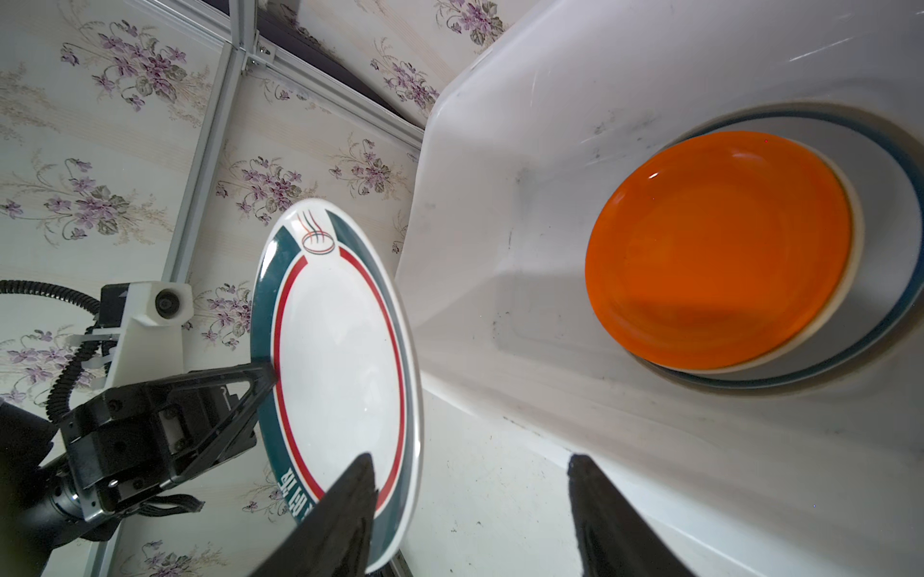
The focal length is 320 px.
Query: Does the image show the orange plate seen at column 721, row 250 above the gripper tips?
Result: Yes.
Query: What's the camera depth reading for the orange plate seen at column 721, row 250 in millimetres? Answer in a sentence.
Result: The range from the camera to the orange plate is 212 millimetres.
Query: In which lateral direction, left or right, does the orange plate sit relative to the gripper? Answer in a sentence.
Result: To grasp the orange plate, the jaws have to slide right.
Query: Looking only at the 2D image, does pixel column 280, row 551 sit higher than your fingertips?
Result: No.
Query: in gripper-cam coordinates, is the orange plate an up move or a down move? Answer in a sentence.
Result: In the wrist camera image, pointing straight at the orange plate requires the gripper to move up.
